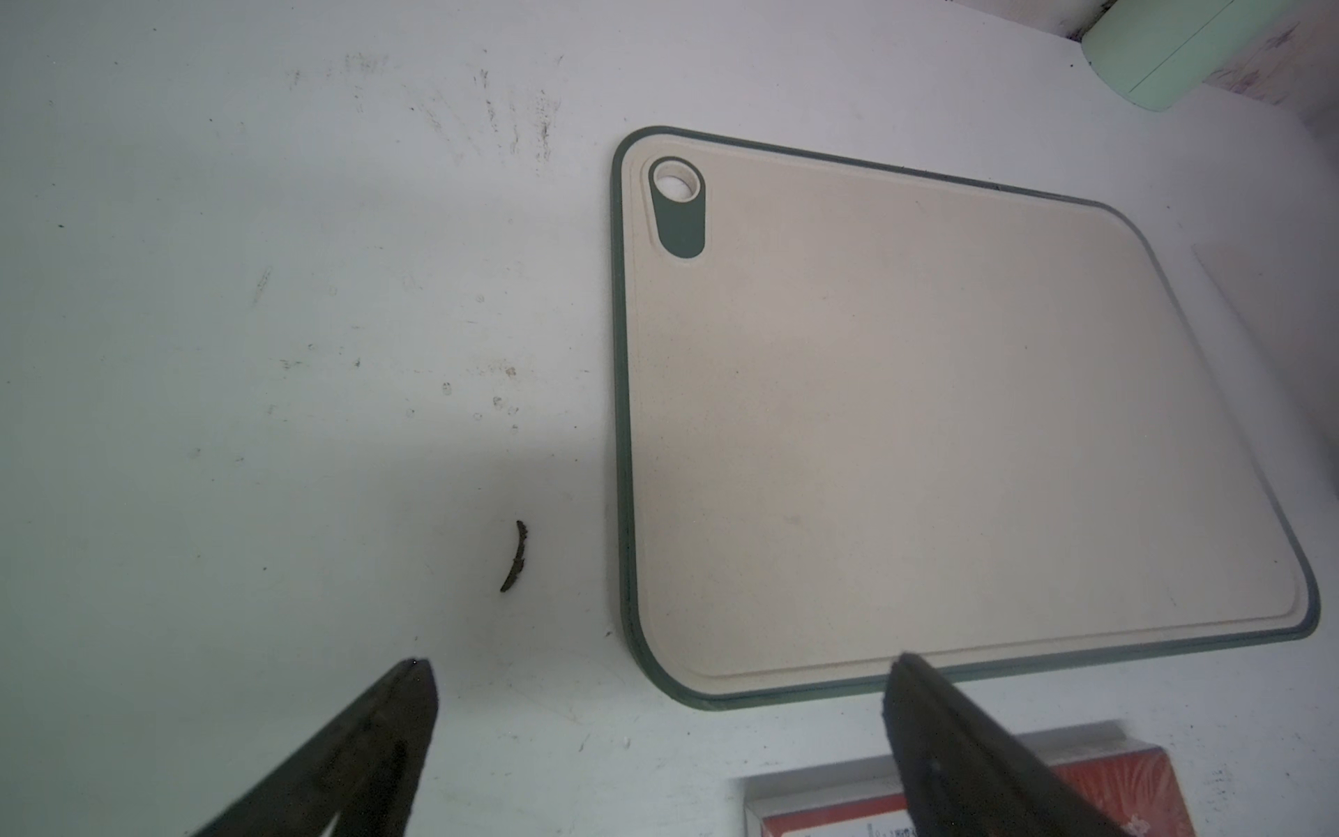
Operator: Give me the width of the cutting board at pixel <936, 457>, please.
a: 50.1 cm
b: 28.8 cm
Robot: b
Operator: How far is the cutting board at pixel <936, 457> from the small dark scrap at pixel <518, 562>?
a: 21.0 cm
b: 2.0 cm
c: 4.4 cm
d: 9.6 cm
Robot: a
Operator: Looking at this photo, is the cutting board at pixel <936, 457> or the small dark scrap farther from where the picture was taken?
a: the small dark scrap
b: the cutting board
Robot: b
